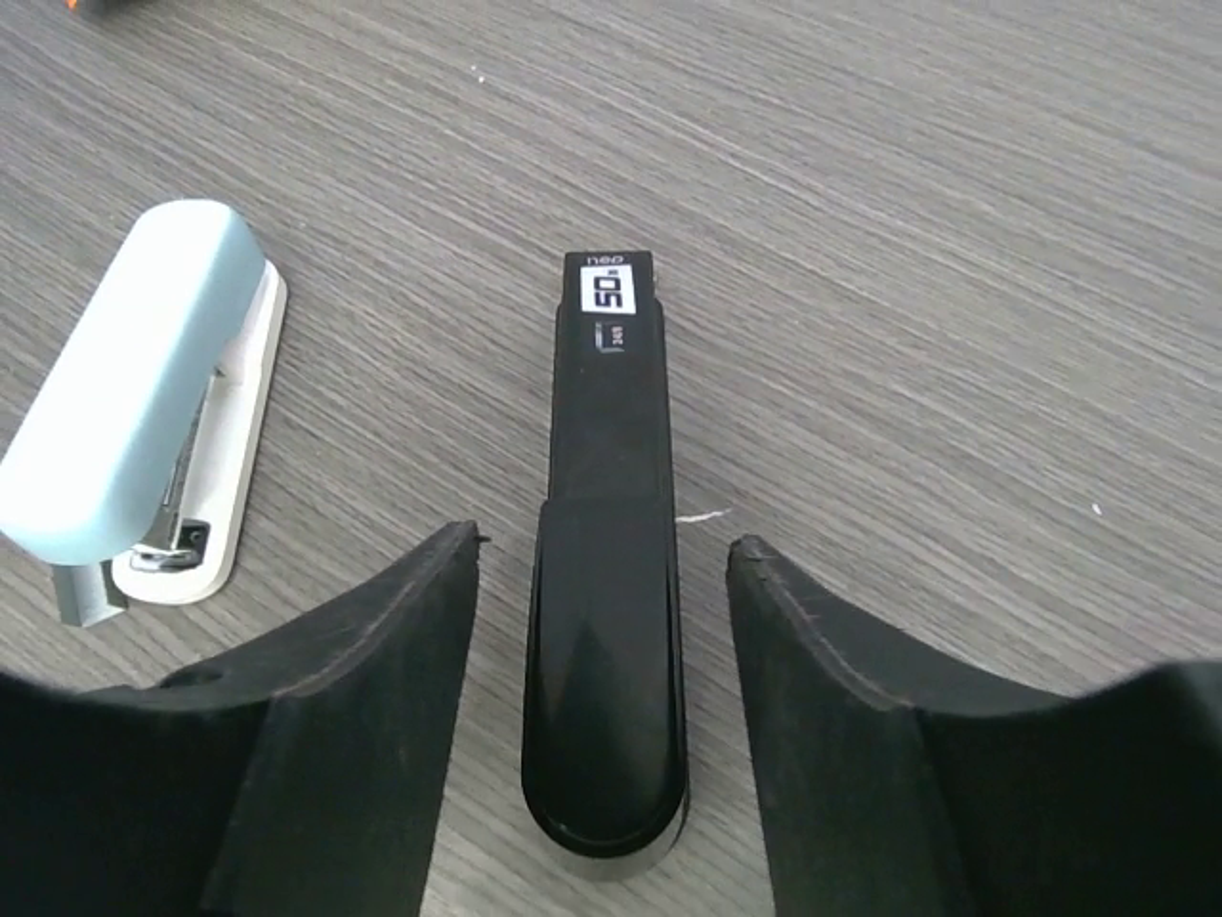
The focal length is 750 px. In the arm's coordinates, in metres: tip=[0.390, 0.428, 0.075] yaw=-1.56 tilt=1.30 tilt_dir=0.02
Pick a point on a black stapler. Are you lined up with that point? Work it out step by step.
Black stapler: pixel (608, 384)
Where the gripper would land if it went straight down: (600, 548)
Error right in the picture ~ 0.000 m
Error up in the picture ~ 0.039 m
Picture right, in the arm's axes = (cos(yaw), sin(yaw)) = (cos(-1.56), sin(-1.56)) = (0.011, -1.000)
Picture up, in the arm's axes = (-sin(yaw), cos(yaw)) = (1.000, 0.011)
Move = error right * picture right + error up * picture up = 0.000 * (0.011, -1.000) + 0.039 * (1.000, 0.011) = (0.039, 0.000) m
New position = tip + move = (0.390, 0.428) + (0.039, 0.000) = (0.429, 0.428) m
Length of the move = sqrt(0.039**2 + 0.000**2) = 0.039 m
Lined up (within 0.02 m)? 0.039 >= 0.02, so no
